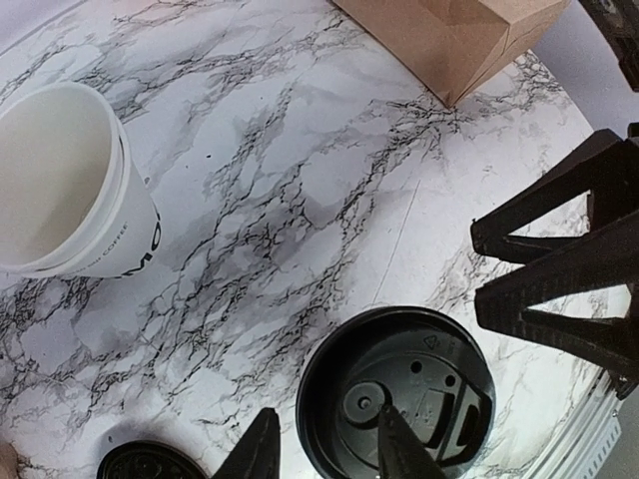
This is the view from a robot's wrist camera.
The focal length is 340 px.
Query: What is the distance between the camera and the brown bag seen at x=449, y=40?
Result: approximately 26.1 cm
Query: What is the distance between the camera and the open white cup seen at x=60, y=190?
Result: approximately 16.0 cm
Query: What is the distance between the camera and the coffee cup seen at x=118, y=215?
Result: approximately 12.8 cm
Query: What is the distance between the camera and the marble worktop seen at x=300, y=200?
Result: approximately 25.4 cm
